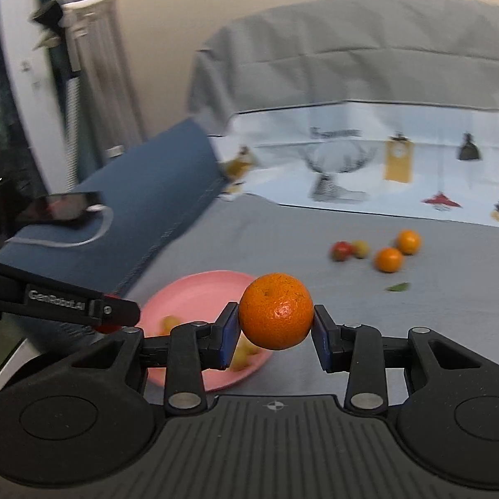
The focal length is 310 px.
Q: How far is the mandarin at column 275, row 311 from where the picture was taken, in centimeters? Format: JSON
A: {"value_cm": 12.3}
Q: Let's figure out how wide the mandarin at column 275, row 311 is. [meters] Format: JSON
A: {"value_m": 0.032}
